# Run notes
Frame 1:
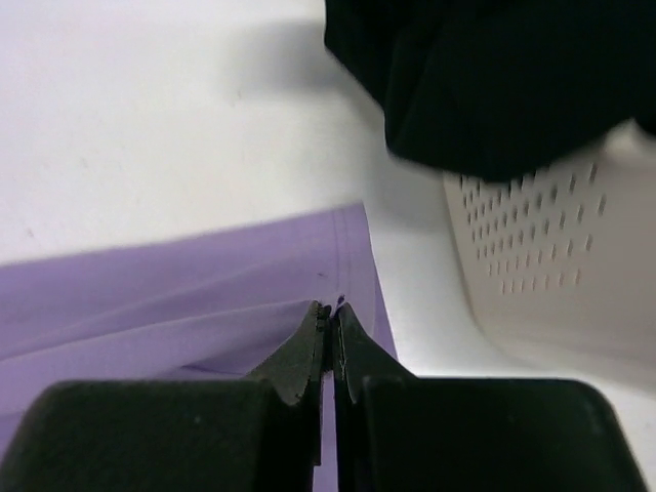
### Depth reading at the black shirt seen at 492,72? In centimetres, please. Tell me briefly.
Roughly 12.0 cm.

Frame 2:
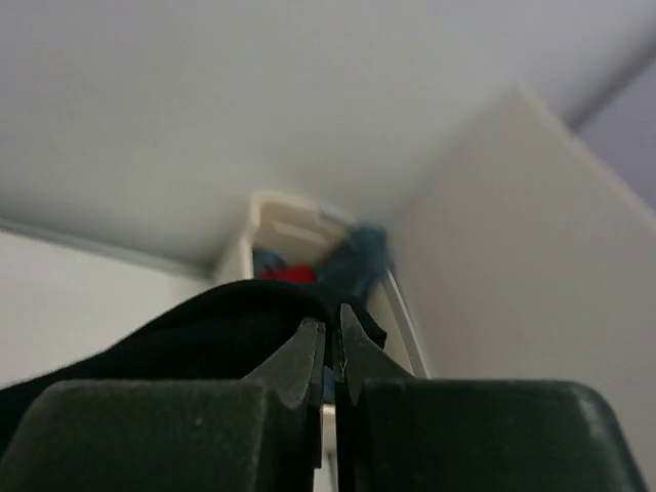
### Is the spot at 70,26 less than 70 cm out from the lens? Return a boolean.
true

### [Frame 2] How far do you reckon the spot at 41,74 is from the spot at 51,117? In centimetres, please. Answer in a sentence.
They're about 5.7 cm apart.

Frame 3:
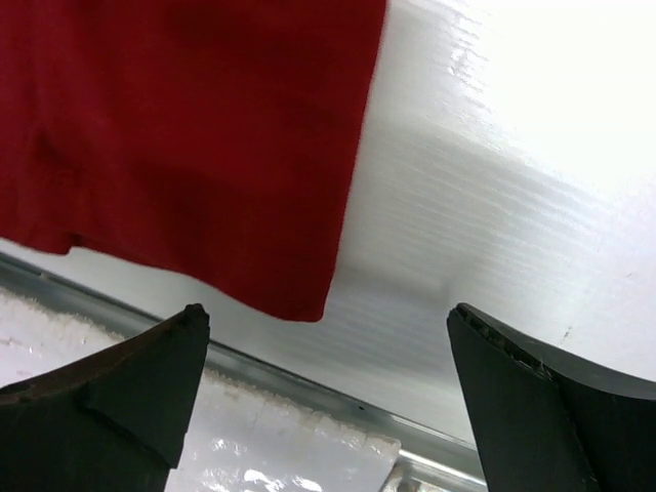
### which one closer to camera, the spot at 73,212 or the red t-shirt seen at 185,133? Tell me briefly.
The red t-shirt seen at 185,133, it seems.

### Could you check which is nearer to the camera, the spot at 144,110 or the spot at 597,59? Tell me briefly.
The spot at 597,59.

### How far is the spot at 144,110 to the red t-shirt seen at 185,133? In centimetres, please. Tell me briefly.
Roughly 1.6 cm.

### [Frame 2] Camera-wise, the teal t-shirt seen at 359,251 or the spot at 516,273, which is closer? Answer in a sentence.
The spot at 516,273 is closer to the camera.

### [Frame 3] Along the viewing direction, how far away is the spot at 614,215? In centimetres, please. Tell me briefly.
Looks like 12.9 cm.

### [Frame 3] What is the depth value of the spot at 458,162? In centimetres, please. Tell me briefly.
Maybe 13.0 cm.

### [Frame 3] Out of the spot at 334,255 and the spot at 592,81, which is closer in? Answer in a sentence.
The spot at 592,81 is in front.

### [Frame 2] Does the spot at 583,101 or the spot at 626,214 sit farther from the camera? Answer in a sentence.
It would be the spot at 583,101.

